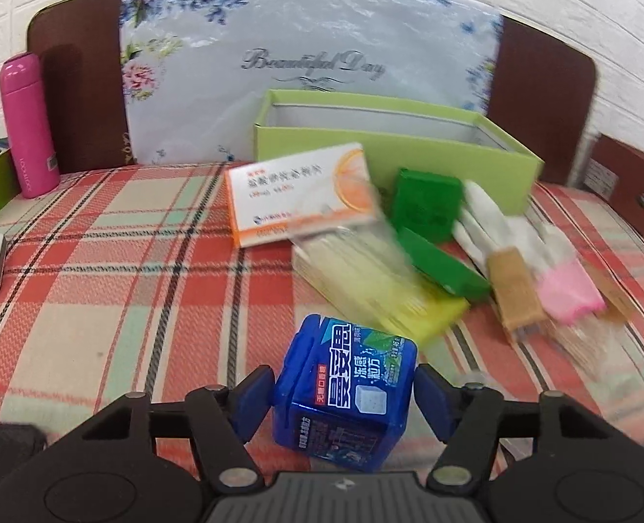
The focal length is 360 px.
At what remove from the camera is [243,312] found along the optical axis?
243 mm

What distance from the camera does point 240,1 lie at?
0.34 meters

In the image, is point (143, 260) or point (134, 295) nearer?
point (134, 295)

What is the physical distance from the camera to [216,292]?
255 millimetres

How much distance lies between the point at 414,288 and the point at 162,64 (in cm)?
38.5

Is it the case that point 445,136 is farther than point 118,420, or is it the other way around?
point 445,136

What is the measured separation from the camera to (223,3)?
1.093ft

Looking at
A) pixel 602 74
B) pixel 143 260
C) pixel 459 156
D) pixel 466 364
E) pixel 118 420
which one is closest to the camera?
pixel 118 420

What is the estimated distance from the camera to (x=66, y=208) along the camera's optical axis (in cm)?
33.4

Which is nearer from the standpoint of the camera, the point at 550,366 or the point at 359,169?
the point at 550,366

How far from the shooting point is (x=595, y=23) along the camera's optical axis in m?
0.36

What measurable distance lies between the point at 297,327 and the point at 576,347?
212 millimetres

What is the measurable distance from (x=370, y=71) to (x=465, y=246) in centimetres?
25.1

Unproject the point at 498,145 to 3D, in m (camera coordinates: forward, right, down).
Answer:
(0.381, 0.208, -0.142)

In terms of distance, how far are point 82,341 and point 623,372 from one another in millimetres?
415

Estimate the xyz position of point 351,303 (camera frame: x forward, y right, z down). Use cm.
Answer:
(23.5, 1.9, 2.8)

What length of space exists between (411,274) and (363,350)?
12.4 cm

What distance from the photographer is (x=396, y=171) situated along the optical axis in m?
0.31

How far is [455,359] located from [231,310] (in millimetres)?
154

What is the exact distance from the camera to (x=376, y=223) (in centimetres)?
27.7

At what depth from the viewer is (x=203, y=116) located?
417 millimetres

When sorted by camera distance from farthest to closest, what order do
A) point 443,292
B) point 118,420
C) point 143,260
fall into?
point 143,260
point 443,292
point 118,420

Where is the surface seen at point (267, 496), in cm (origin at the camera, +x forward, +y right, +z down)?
(5.3, -1.0, 4.0)
